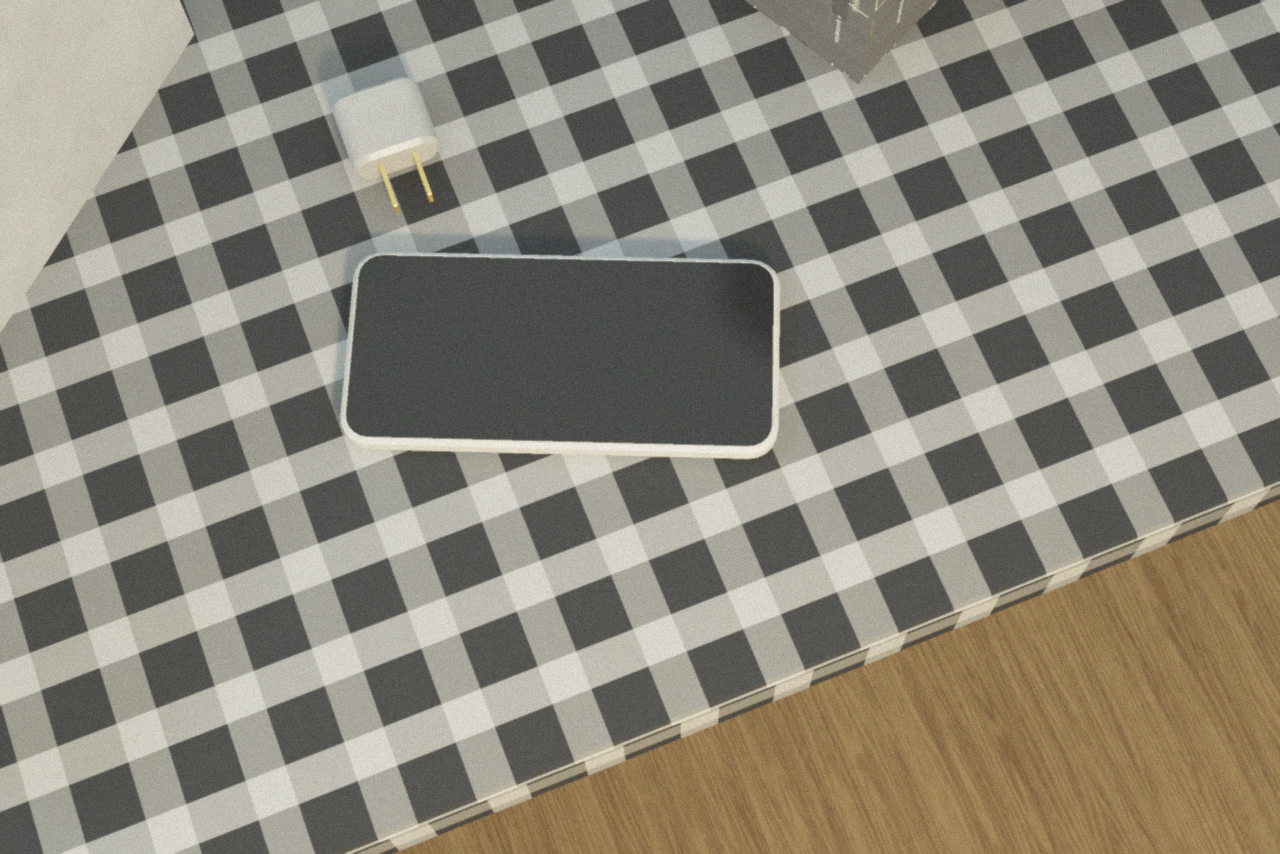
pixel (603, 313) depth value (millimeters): 690
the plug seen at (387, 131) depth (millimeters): 707
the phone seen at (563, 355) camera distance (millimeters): 684
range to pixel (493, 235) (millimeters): 710
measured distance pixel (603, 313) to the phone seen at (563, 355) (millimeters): 21
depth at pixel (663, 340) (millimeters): 686
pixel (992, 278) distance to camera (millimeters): 700
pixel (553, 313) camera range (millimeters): 690
